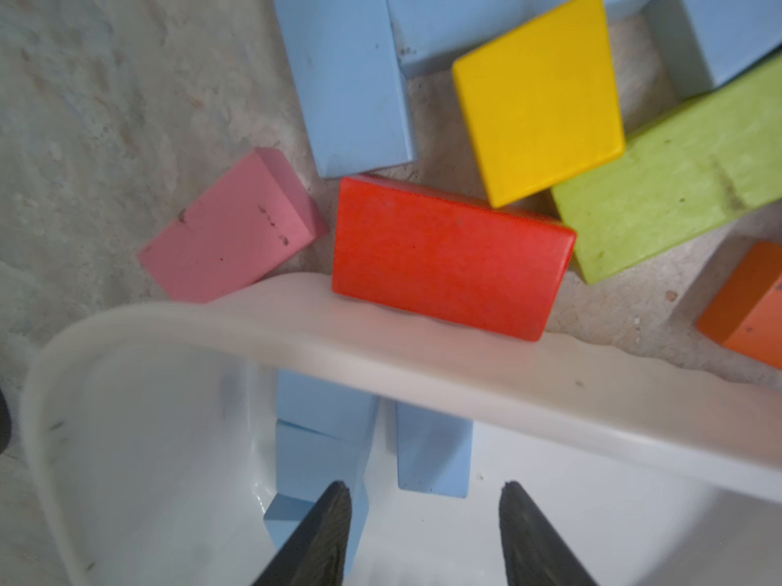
**Question:** Work out whether, in its camera frame, the gripper shifts up or down to point straight at the light blue building block at pixel [349, 80]. Reply in plain English.
**Answer:** In the camera picture, the vertical way to aim at the light blue building block at pixel [349, 80] is up.

**Question:** Estimate the left/right move needed to align the gripper with the light blue building block at pixel [349, 80]. Reply in plain English.
**Answer:** Compared with the fingertips, the light blue building block at pixel [349, 80] sits off to the side by 1.9 cm left.

**Question:** The light blue building block at pixel [349, 80]: still ahead of the fingertips after they advance 2 cm in the direction they face?
**Answer:** yes

